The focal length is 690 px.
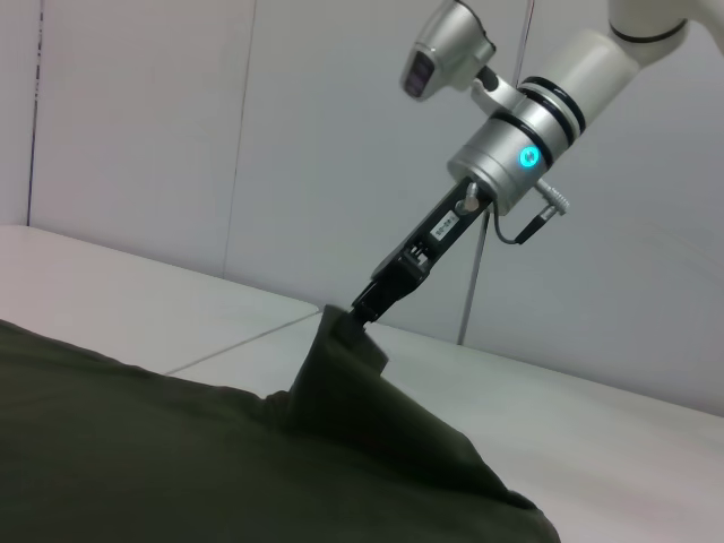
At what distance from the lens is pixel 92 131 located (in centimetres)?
104.9

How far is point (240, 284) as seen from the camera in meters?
0.98

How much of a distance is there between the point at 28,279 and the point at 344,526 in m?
0.58

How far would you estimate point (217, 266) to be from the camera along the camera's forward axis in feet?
3.28

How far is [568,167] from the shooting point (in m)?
0.79

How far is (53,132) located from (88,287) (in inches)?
14.06

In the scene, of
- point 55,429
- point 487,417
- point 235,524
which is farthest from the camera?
point 487,417

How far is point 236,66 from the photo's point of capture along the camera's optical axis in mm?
936

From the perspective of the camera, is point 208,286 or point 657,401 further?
point 208,286

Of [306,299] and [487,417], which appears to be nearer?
[487,417]

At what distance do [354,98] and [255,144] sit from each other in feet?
0.52

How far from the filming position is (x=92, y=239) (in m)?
1.08

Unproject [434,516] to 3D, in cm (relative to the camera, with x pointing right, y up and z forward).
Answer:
(5.2, -15.6, 44.8)

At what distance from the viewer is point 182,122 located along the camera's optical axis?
98.4 cm

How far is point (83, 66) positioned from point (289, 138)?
1.181 feet

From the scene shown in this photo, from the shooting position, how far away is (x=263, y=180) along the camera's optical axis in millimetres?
949

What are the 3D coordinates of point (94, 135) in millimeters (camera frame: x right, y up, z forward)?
(-392, 212, 1049)

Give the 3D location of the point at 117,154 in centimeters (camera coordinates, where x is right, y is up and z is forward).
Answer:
(-35.4, 18.1, 103.8)

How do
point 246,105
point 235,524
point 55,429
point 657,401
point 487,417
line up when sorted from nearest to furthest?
point 235,524, point 55,429, point 487,417, point 657,401, point 246,105

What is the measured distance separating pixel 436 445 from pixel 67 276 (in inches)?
23.10

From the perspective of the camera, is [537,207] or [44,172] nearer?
[537,207]

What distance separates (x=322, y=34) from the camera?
0.88 m

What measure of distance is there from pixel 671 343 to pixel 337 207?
43.2 centimetres
